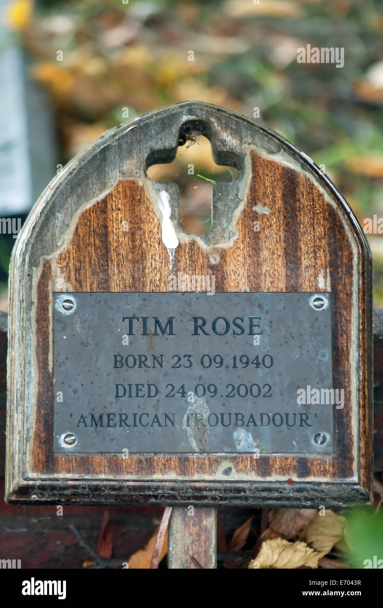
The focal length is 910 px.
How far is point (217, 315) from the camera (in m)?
0.506
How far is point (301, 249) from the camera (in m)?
0.507
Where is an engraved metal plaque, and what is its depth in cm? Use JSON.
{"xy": [194, 372], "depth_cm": 50.4}
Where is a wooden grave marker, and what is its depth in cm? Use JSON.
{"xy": [181, 346], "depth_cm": 50.6}
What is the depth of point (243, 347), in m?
0.505
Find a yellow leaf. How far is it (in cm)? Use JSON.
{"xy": [284, 555], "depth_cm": 55.6}
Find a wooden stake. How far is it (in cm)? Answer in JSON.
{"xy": [193, 538], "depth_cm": 50.6}
